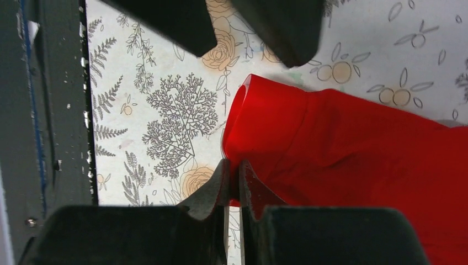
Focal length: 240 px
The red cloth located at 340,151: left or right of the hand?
The red cloth located at 340,151? right.
